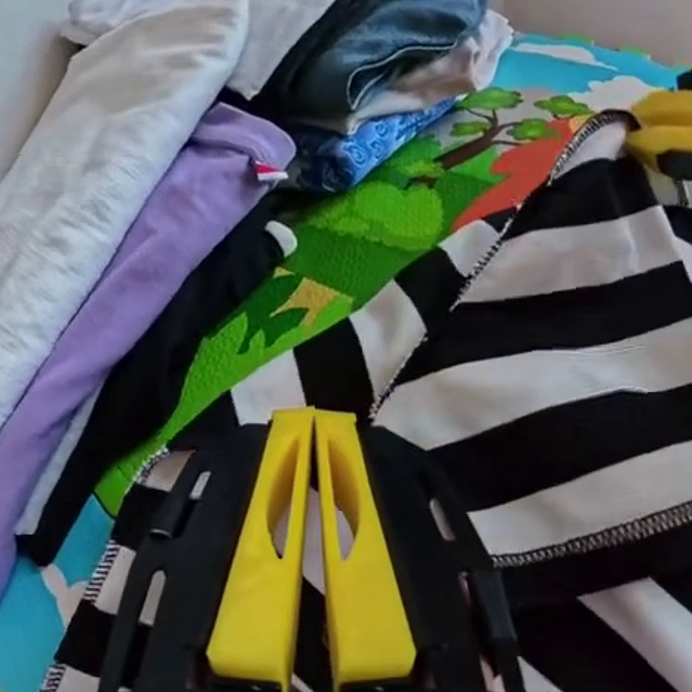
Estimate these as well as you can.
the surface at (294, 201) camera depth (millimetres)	439
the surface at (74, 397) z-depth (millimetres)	253
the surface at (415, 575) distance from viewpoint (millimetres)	69
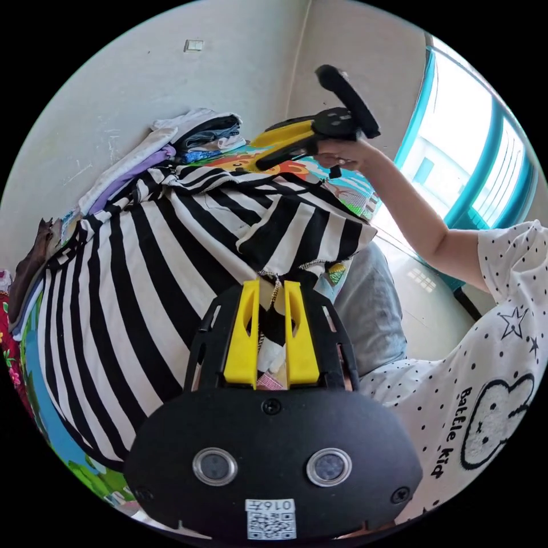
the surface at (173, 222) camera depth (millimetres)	345
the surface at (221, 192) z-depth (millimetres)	431
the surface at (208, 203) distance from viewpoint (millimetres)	391
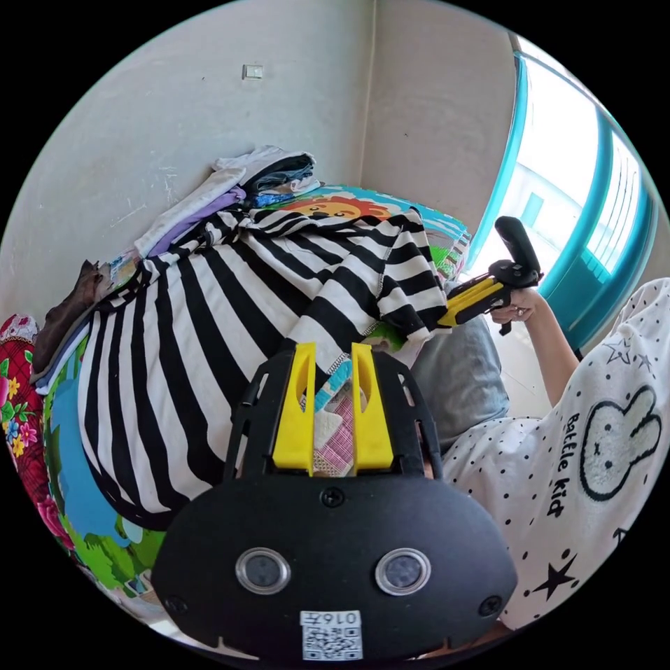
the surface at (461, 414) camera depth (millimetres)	450
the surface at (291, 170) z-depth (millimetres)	769
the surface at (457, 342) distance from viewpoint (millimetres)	498
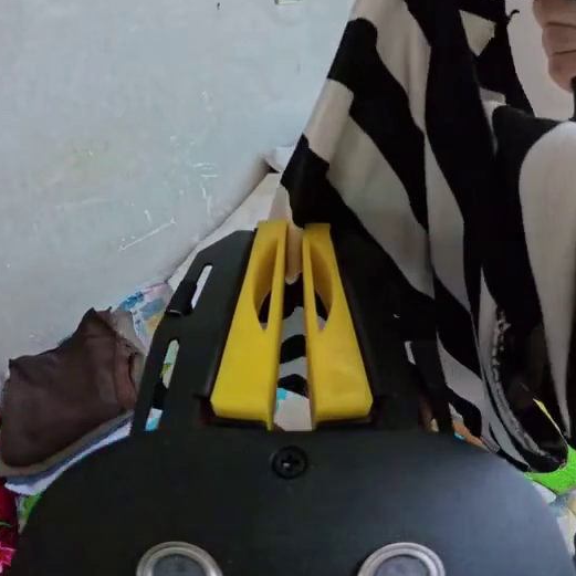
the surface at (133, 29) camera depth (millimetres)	653
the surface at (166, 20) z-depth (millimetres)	690
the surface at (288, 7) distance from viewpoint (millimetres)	866
